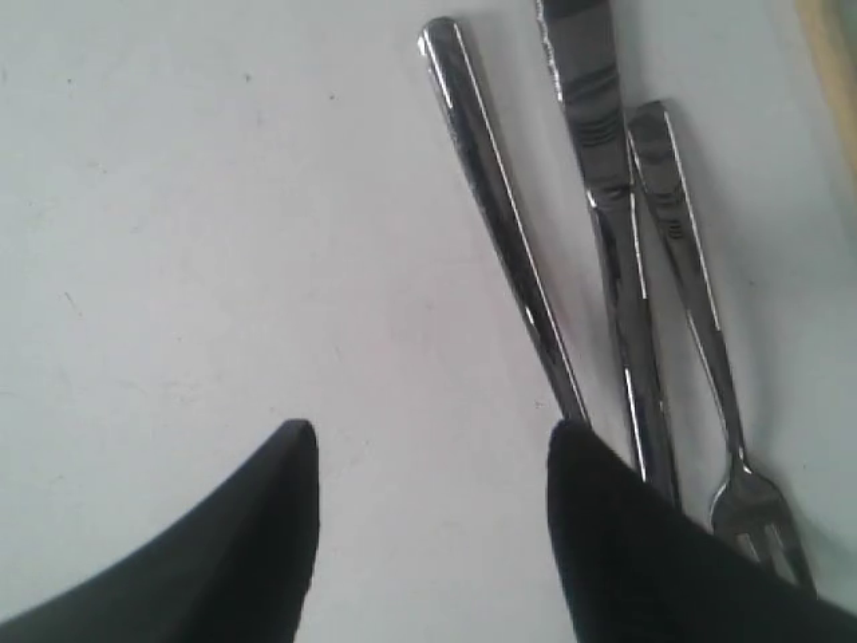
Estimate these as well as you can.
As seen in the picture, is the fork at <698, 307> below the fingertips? no
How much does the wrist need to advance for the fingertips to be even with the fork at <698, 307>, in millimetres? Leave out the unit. 57
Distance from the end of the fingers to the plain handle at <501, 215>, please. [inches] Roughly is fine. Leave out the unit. 3
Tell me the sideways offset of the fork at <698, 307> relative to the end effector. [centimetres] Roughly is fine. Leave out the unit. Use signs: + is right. +7
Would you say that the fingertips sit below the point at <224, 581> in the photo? no
